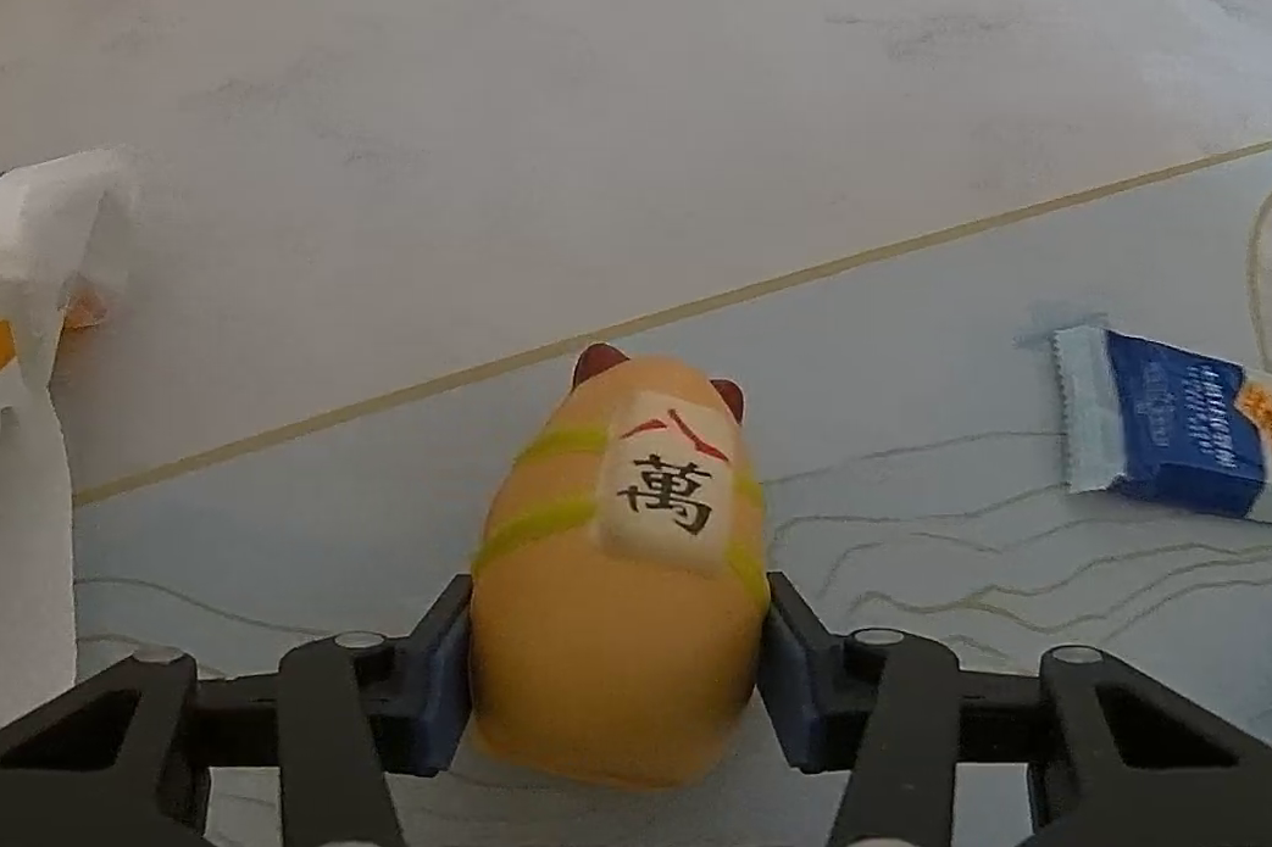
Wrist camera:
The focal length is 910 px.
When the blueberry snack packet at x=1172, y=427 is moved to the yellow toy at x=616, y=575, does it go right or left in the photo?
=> left
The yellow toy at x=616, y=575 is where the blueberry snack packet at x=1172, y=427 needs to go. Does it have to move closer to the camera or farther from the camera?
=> closer
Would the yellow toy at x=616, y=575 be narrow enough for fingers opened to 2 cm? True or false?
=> false
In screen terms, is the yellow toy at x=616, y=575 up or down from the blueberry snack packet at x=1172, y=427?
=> down
